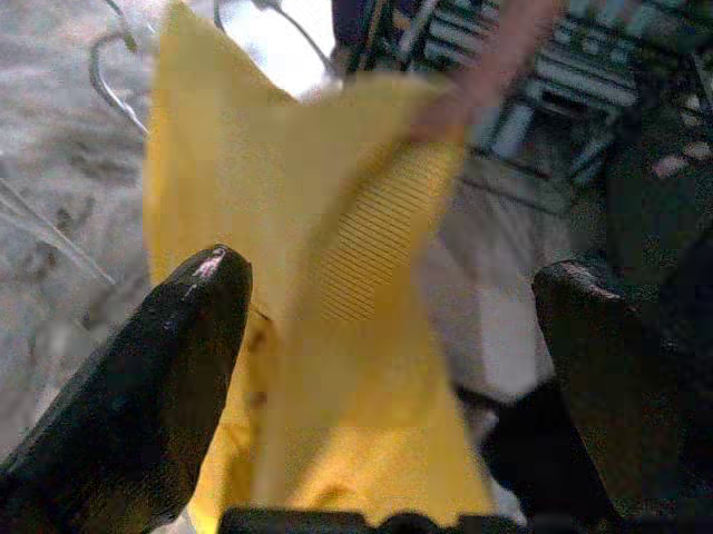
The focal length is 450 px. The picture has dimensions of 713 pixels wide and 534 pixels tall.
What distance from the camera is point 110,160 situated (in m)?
1.05

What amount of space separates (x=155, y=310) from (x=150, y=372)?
0.01m

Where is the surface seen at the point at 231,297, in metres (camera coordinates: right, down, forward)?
(-0.024, 0.007, 0.089)

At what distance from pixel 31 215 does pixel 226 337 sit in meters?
0.73

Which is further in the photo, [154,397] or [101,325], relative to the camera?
[101,325]

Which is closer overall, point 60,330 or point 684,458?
point 684,458

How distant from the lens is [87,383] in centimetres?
6.0

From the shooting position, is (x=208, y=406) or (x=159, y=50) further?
(x=159, y=50)

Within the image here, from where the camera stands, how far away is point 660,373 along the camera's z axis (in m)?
0.07

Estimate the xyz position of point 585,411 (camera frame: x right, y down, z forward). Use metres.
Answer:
(0.043, 0.028, 0.085)

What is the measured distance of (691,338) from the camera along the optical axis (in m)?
0.07

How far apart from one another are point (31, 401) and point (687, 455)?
0.94m

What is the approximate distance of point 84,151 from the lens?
41.31 inches

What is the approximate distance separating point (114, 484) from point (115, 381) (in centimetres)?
1.4

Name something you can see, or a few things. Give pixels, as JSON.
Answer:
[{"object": "pink hook", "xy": [490, 67]}, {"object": "yellow shirt", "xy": [301, 224]}]

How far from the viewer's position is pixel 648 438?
0.225ft

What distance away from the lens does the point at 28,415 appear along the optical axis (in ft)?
2.48

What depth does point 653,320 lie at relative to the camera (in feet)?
0.23
